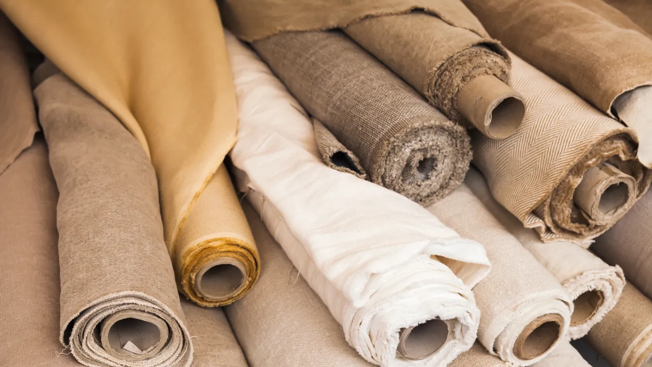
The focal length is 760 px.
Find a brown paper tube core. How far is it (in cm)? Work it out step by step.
Position in the image: (492, 106)
Edge pixels: (462, 87), (520, 125)
Size in pixels = √((520 − 462)² + (125 − 87)²) = 69 px
Actual size ≈ 9.8 cm
Distance from the camera = focal length × actual size ÷ size in pixels = 760 × 9.8 ÷ 69 = 107.9 cm
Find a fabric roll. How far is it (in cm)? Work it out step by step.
Position in the image: (370, 113)
Edge pixels: (274, 35), (458, 184)
Size in pixels = √((458 − 274)² + (184 − 35)²) = 237 px
Actual size ≈ 35.9 cm
Distance from the camera = focal length × actual size ÷ size in pixels = 760 × 35.9 ÷ 237 = 115.1 cm
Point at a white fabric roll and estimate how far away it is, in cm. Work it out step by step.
Position in the image: (563, 265)
Edge pixels: (467, 175), (610, 310)
Size in pixels = √((610 − 467)² + (310 − 175)²) = 197 px
Actual size ≈ 29.6 cm
Distance from the camera = focal length × actual size ÷ size in pixels = 760 × 29.6 ÷ 197 = 114.2 cm
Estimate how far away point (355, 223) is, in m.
1.022
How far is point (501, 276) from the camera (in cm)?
108.1
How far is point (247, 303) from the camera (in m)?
1.143
